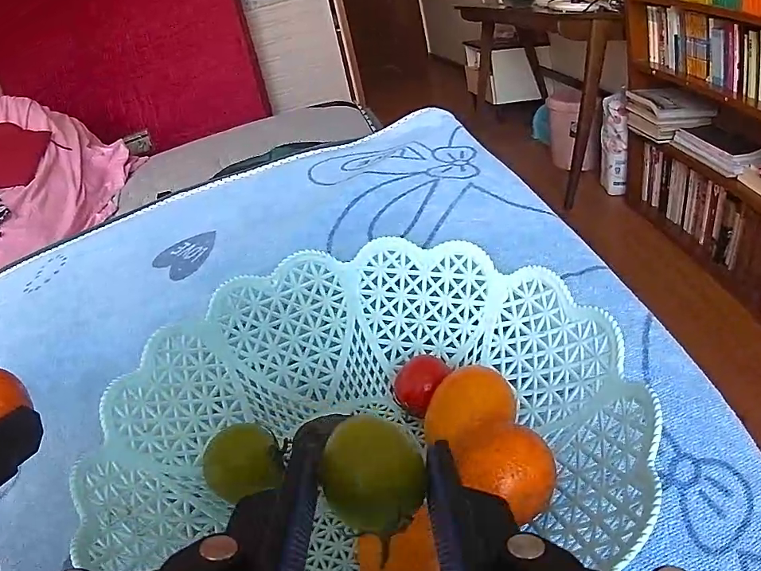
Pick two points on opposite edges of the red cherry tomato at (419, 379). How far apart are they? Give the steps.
Actual size ≈ 2.7 cm
Endpoints: (403, 407), (433, 356)
Apparent size = √((433 - 403)² + (407 - 356)²) = 59 px
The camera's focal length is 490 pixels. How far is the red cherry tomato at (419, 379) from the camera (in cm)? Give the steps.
Depth = focal length × actual size / apparent size = 490 × 2.7 / 59 = 22.4 cm
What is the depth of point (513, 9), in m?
1.64
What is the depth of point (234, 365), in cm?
23.8
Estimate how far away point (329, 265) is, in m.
0.25
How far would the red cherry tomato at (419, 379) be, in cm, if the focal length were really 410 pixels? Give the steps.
Depth = focal length × actual size / apparent size = 410 × 2.7 / 59 = 18.8 cm
